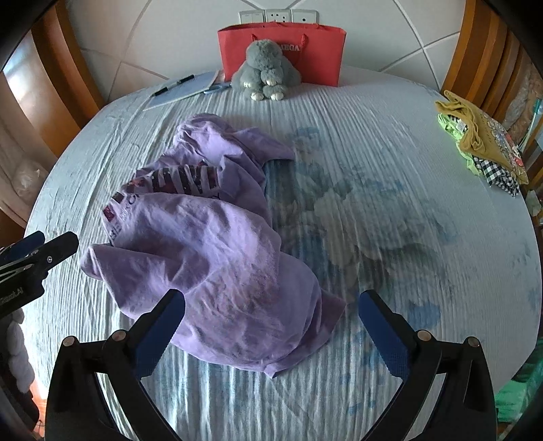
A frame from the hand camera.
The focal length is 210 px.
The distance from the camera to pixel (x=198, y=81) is 16.2 in.
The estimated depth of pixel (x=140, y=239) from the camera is 7.1 in.
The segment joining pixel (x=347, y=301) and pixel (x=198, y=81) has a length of 22.4 in.
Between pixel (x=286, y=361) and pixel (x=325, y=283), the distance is 3.3 in.
